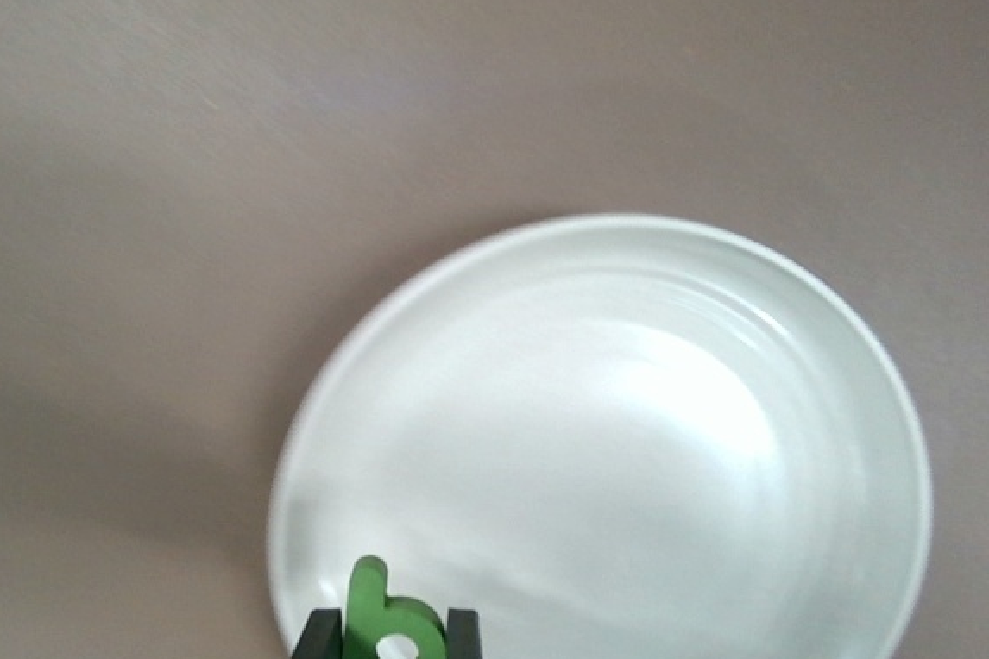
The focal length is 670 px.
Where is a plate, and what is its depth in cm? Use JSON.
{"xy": [615, 433], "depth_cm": 21.2}
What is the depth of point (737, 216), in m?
0.204
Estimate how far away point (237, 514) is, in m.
0.217
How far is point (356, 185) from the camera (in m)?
0.198
